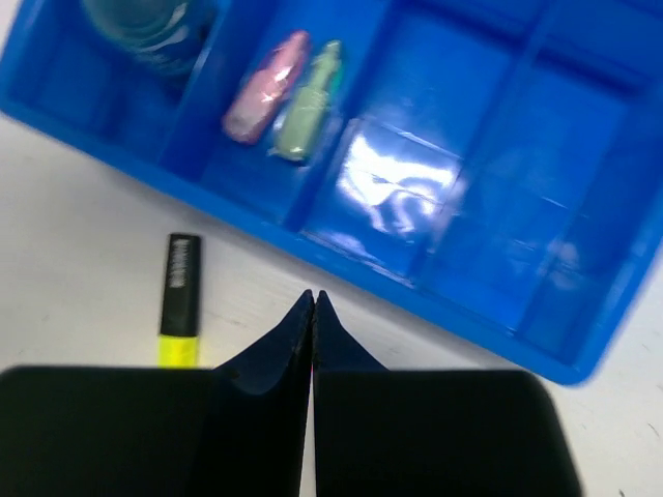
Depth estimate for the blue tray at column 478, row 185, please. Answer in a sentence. The camera's distance to the blue tray at column 478, row 185 comes out to 27 centimetres.
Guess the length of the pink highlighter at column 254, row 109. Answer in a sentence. A ruler laid along the pink highlighter at column 254, row 109 would read about 9 centimetres.
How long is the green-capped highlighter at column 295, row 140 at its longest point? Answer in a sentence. The real-world length of the green-capped highlighter at column 295, row 140 comes to approximately 9 centimetres.
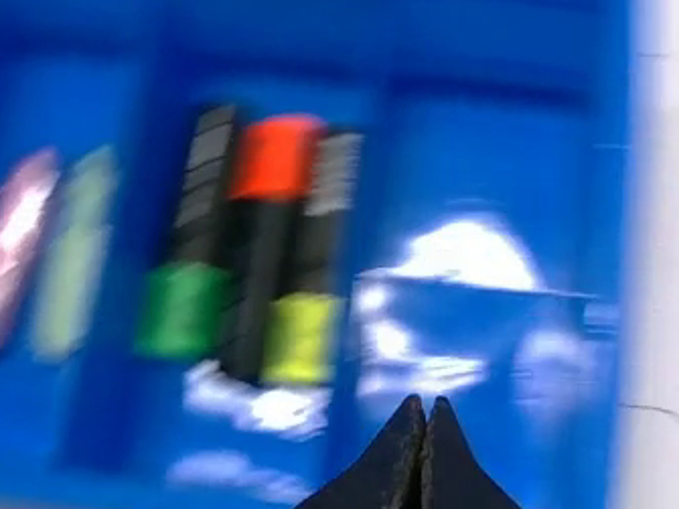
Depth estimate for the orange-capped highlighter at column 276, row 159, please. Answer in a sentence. The camera's distance to the orange-capped highlighter at column 276, row 159 comes out to 31 centimetres.
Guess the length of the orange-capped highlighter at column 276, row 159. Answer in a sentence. A ruler laid along the orange-capped highlighter at column 276, row 159 would read about 10 centimetres.
